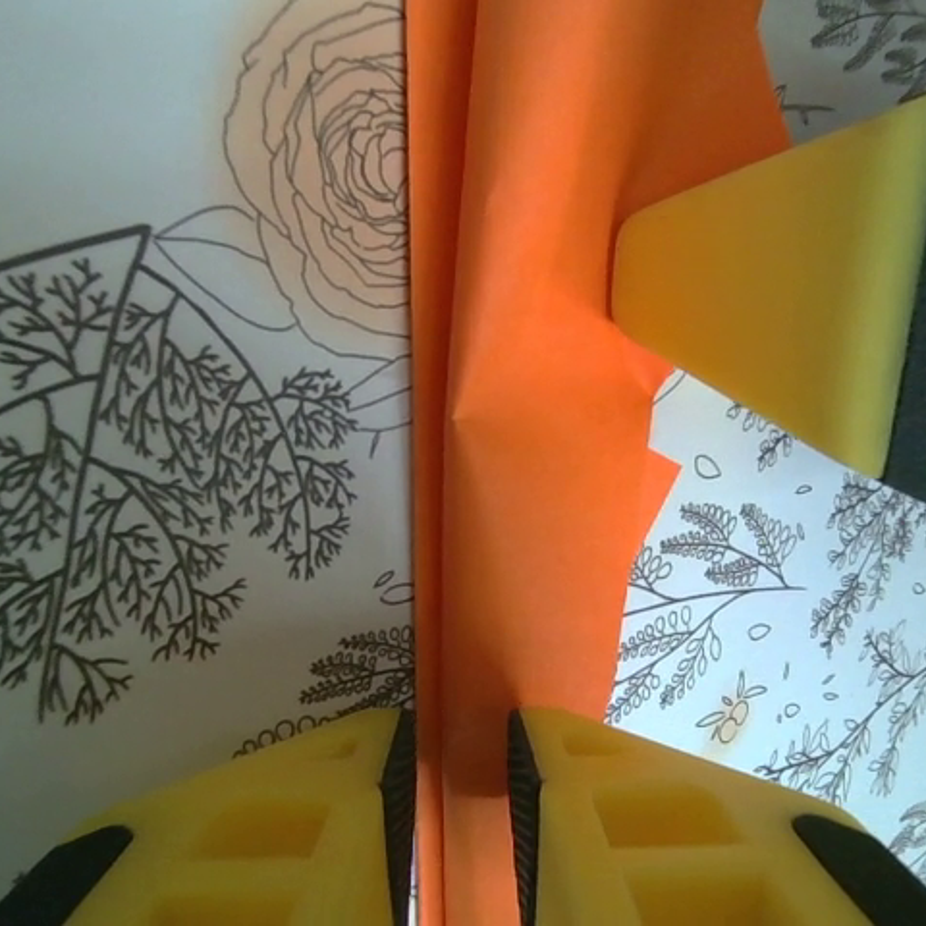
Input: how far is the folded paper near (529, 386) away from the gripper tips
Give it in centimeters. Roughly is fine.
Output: roughly 4 centimeters
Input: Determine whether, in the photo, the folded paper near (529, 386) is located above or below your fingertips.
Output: above
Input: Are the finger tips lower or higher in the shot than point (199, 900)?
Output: higher
